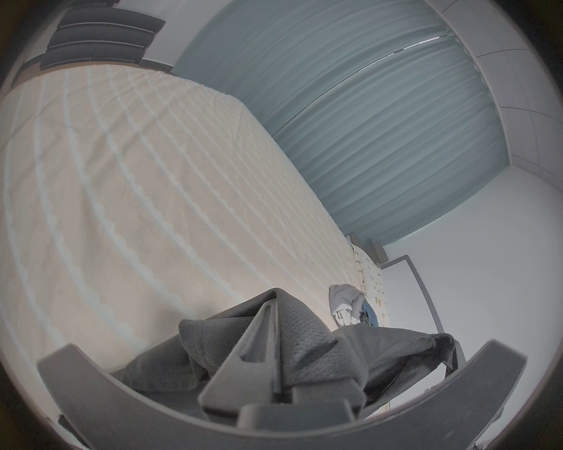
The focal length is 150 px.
Say the depth of pixel <252, 226>. Round it.
Answer:
Approx. 39 cm
Depth reading at pixel <378, 133>? Round it.
Answer:
Approx. 109 cm
How long would a straight line from pixel <244, 214> to pixel <378, 133> be? Round it.
Answer:
Approx. 143 cm
